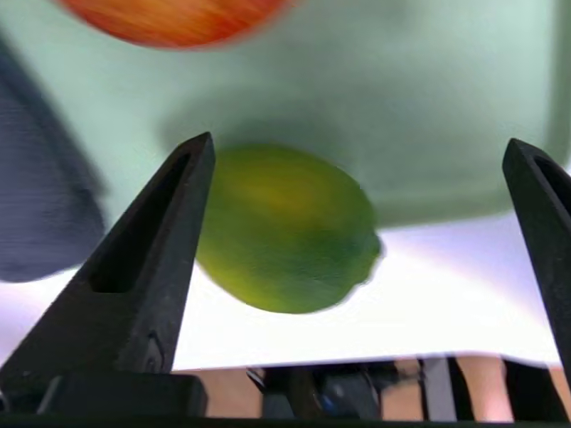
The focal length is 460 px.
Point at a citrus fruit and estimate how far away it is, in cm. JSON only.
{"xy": [286, 225], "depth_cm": 16.0}
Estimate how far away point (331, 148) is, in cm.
20.4
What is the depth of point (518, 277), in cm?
24.9
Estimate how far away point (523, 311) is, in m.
0.268
